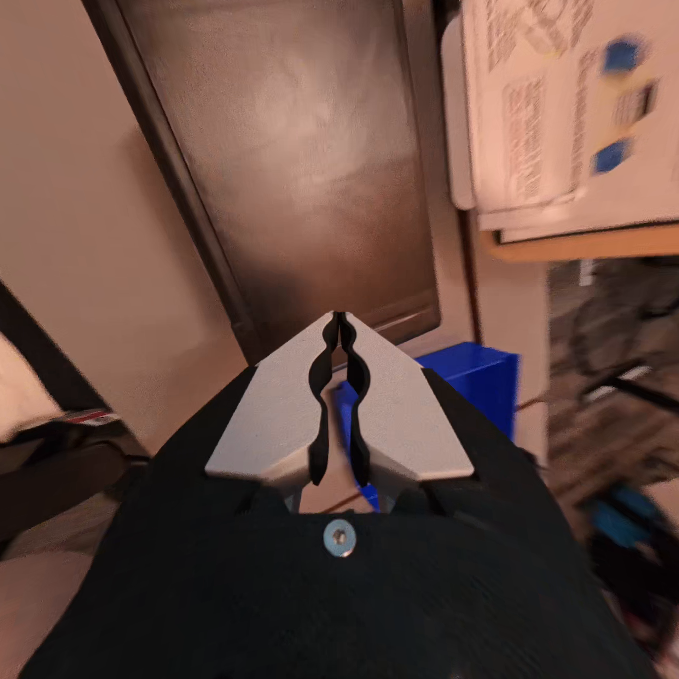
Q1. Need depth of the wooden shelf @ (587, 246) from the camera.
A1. The wooden shelf @ (587, 246) appears at a camera distance of 12.3 inches.

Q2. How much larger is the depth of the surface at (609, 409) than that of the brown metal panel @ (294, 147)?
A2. The surface at (609, 409) sits deeper in the scene than the brown metal panel @ (294, 147), by 77.3 inches.

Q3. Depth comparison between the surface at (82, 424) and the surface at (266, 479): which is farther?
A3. Of the surface at (82, 424) and the surface at (266, 479), the camera is farther from the surface at (82, 424).

